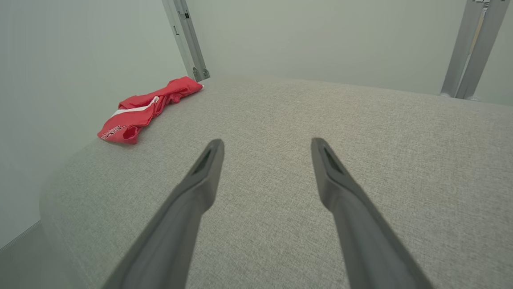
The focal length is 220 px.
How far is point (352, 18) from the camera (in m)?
0.627
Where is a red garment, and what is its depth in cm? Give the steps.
Position in the image: (141, 107)
Edge pixels: (107, 140), (182, 77)
Span in pixels = √((182 − 107)² + (140 − 77)²) = 98 px
Physical span ≈ 20.5 cm
Depth = focal length × physical span ÷ span in pixels = 220 × 20.5 ÷ 98 = 46.0 cm
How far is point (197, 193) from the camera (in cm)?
8.0
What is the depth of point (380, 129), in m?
0.294
